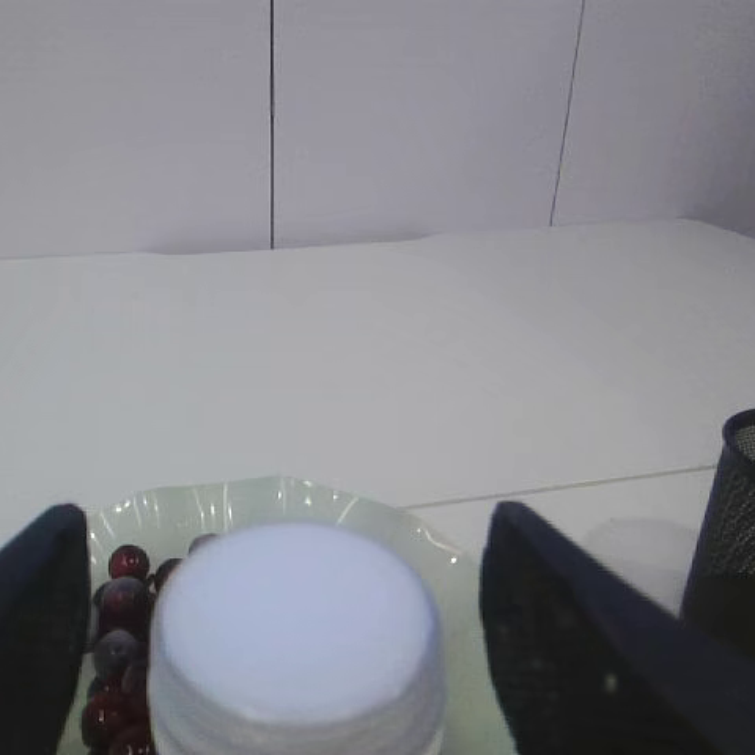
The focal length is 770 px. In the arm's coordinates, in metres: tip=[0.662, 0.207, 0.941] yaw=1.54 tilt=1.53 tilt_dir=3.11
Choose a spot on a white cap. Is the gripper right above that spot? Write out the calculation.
White cap: at (294, 631)
Spot straight below the gripper: (286, 555)
Offset right in the picture ≈ 0.001 m
Offset up in the picture ≈ -0.023 m
Picture right, in the arm's axes = (cos(yaw), sin(yaw)) = (cos(1.54), sin(1.54)) = (0.031, 1.000)
Picture up, in the arm's axes = (-sin(yaw), cos(yaw)) = (-1.000, 0.031)
Move = offset right · picture right + offset up · picture up = 0.001 · (0.031, 1.000) + (-0.023) · (-1.000, 0.031) = (0.023, 0.000) m
New position = tip + move = (0.662, 0.207) + (0.023, 0.000) = (0.685, 0.207) m
Length of the move = √(0.023² + 0.000²) = 0.023 m
Lined up (within 0.02 m)? 0.023 ≥ 0.02, so no
